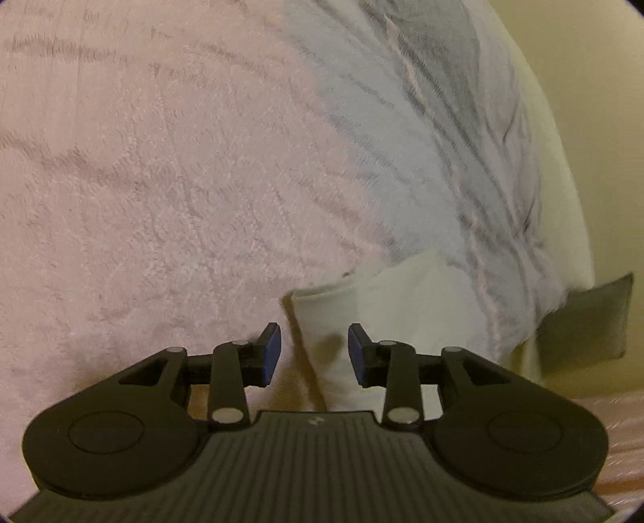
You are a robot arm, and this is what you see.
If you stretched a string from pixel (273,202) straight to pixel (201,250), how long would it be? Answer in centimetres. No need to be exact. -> 7
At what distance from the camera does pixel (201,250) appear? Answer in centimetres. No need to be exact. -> 17
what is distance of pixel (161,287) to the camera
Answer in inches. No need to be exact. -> 6
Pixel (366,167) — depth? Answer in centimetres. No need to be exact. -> 29
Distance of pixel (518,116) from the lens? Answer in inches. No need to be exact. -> 25
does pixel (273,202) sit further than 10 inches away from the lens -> no
